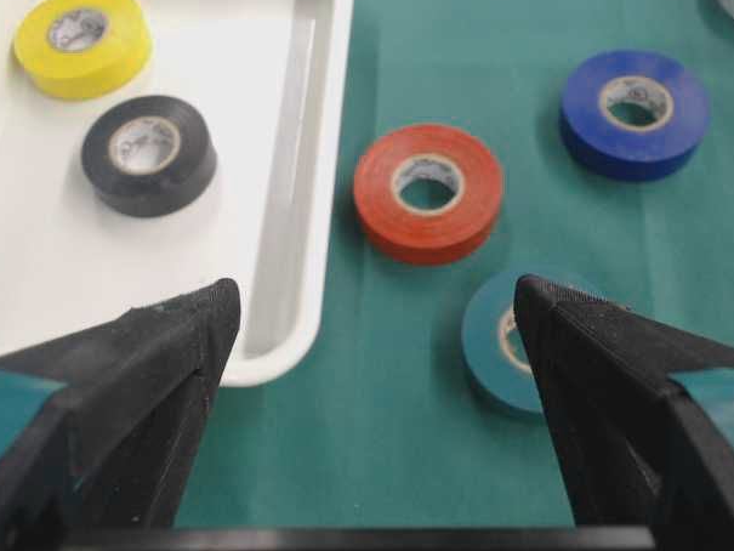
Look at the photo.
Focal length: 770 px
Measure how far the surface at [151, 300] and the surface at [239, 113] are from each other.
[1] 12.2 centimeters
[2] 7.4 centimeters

[1] 12.2 centimeters

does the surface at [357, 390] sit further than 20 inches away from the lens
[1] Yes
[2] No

[2] No

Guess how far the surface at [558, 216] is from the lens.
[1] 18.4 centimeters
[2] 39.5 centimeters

[2] 39.5 centimeters

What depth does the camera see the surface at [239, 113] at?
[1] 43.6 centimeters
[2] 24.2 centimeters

[1] 43.6 centimeters

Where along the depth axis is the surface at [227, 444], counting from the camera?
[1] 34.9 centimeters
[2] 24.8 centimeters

[1] 34.9 centimeters

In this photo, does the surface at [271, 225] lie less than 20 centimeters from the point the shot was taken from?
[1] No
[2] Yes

[1] No

